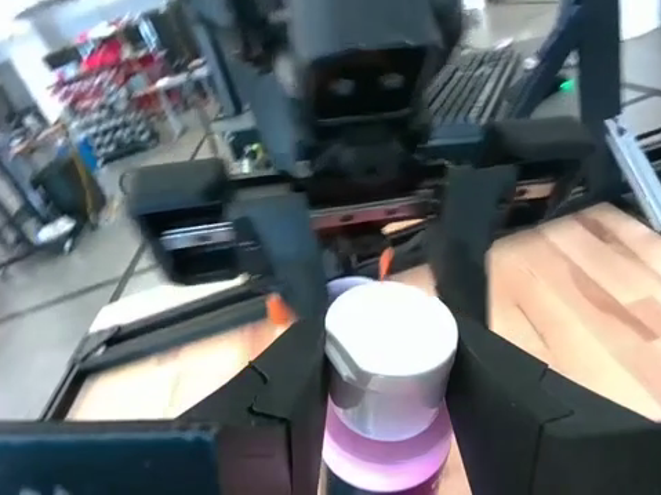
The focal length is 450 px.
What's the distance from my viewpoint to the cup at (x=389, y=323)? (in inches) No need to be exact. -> approximately 4 inches
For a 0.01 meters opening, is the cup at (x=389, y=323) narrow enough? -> no
